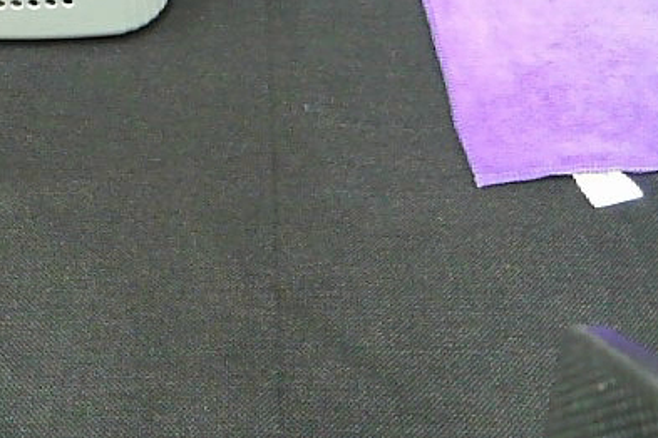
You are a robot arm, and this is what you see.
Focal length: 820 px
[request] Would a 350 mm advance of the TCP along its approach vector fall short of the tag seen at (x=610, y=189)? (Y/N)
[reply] N
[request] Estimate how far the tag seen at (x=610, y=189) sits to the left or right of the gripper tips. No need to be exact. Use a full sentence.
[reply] The left/right displacement of the tag seen at (x=610, y=189) relative to the tool tip is 19 cm right.
